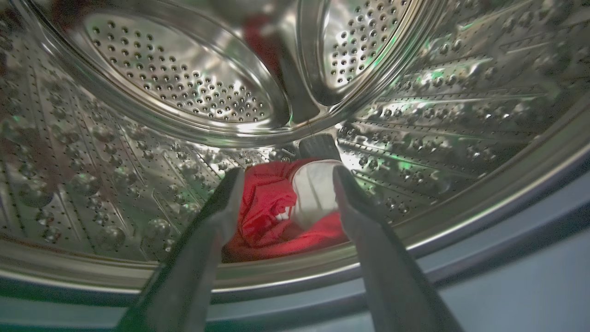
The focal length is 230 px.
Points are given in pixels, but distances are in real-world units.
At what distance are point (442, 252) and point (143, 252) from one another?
0.230 m

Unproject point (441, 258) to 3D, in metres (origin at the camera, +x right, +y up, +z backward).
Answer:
(0.113, -0.075, -0.170)

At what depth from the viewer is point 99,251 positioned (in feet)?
0.492

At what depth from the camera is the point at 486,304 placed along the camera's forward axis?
140mm

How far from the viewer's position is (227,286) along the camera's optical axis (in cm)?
18.8

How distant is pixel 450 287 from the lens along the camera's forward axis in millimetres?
158

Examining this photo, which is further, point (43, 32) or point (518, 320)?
point (43, 32)

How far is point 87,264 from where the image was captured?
0.133m

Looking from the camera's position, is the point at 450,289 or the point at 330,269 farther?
the point at 330,269

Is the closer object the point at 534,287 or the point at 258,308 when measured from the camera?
the point at 534,287

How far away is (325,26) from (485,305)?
0.369m

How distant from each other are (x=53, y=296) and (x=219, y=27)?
34.0cm

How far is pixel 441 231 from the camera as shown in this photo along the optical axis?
0.587 ft

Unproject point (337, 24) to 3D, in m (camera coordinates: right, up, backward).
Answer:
(0.068, 0.210, -0.347)

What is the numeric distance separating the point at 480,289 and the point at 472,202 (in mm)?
63

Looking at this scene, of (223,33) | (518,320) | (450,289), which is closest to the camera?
(518,320)

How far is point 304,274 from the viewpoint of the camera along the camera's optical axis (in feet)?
0.658

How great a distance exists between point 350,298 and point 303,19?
0.353 m

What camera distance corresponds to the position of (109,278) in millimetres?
140

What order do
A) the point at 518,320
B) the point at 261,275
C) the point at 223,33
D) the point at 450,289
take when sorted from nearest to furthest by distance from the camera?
1. the point at 518,320
2. the point at 450,289
3. the point at 261,275
4. the point at 223,33

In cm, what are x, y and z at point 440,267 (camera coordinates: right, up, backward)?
(11.1, -8.1, -16.8)

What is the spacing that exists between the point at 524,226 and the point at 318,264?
0.495ft

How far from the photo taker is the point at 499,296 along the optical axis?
0.136 metres
